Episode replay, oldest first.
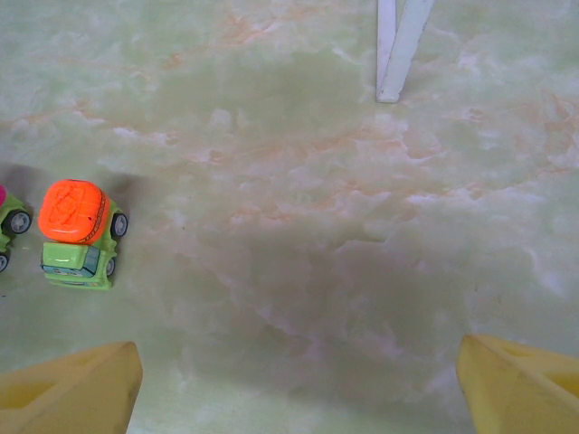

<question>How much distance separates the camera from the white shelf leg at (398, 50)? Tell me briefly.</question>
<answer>It's roughly 6.7 inches from the lens.</answer>
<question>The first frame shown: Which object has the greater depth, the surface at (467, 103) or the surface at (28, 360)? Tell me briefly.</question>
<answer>The surface at (467, 103) lies farther out.</answer>
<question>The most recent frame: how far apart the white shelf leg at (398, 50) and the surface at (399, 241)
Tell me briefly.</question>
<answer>approx 3.7 inches</answer>
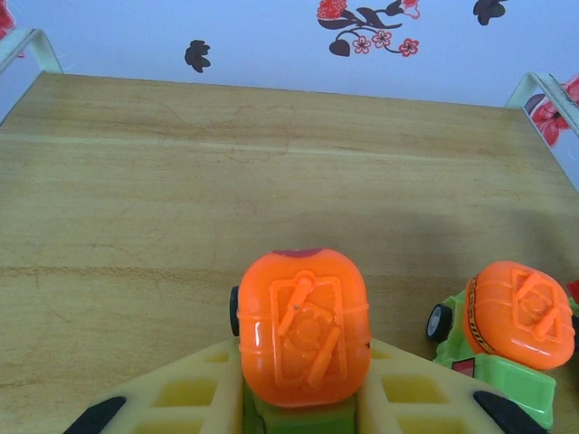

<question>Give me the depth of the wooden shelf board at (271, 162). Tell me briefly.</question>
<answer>Close to 6.7 inches.</answer>
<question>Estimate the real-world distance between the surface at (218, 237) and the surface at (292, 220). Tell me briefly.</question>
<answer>I get 1.3 inches.</answer>
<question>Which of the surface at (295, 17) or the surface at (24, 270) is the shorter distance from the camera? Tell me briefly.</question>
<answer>The surface at (24, 270).</answer>
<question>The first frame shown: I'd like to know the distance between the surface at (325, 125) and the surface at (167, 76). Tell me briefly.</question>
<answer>Just about 4.2 inches.</answer>
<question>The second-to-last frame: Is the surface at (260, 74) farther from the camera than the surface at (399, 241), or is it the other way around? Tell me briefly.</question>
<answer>It would be the surface at (260, 74).</answer>
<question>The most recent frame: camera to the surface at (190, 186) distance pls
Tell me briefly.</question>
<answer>6.2 inches, roughly.</answer>
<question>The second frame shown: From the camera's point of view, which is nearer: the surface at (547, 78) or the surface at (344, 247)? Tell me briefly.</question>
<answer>Pretty sure it's the surface at (344, 247).</answer>
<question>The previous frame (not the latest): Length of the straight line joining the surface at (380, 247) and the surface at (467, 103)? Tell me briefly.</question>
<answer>Best guess: 4.2 inches.</answer>
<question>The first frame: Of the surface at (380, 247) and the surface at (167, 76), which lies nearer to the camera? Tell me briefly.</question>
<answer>The surface at (380, 247) is in front.</answer>
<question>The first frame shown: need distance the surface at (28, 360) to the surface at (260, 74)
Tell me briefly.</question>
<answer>roughly 7.9 inches</answer>
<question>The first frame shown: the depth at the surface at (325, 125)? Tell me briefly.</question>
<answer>About 8.2 inches from the camera.</answer>
